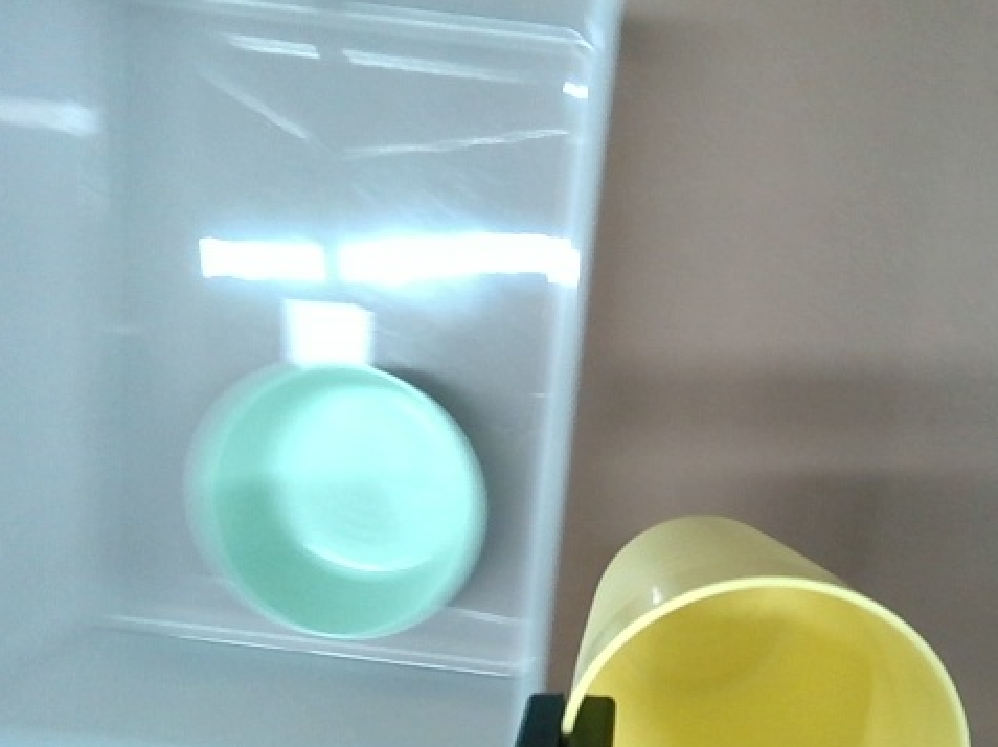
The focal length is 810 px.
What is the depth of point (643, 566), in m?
0.191
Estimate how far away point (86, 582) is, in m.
0.392
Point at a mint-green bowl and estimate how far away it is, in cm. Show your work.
Location: (339, 505)
Endpoints: (335, 365), (335, 637)
Apparent size = 637 − 365 = 272 px
True size ≈ 12.4 cm
Distance = focal length × true size ÷ apparent size = 810 × 12.4 ÷ 272 = 36.9 cm
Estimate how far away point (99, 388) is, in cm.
37.6
